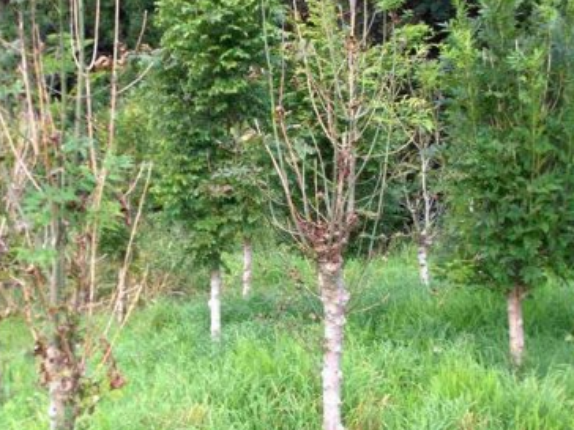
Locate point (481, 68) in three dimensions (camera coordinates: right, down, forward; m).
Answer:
(1.39, -1.05, 5.32)

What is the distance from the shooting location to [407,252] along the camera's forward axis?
1085 cm

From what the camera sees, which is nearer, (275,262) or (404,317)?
(404,317)

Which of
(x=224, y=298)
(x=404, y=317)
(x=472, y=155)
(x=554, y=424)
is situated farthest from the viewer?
(x=224, y=298)

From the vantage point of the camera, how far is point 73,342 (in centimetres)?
285

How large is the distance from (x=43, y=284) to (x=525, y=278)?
11.3 ft

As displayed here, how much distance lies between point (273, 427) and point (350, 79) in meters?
1.99

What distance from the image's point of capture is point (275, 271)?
8.51 m

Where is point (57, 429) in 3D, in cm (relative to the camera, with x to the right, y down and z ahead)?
(-87, 81, 282)

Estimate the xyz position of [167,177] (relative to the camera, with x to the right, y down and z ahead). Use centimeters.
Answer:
(-96, -31, 601)

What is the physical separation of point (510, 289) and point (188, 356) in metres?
2.38

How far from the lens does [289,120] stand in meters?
6.37

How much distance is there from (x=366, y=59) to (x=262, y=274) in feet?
16.8

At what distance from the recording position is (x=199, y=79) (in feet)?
19.2

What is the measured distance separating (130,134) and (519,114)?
4695 mm

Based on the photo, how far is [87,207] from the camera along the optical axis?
286 centimetres

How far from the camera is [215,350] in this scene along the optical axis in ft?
17.9

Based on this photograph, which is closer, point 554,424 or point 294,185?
point 554,424

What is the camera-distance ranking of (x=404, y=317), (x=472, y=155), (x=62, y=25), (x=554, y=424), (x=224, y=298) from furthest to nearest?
1. (x=224, y=298)
2. (x=404, y=317)
3. (x=472, y=155)
4. (x=554, y=424)
5. (x=62, y=25)

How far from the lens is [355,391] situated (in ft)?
14.7

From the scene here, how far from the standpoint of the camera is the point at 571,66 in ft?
17.0

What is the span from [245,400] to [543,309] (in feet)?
11.2
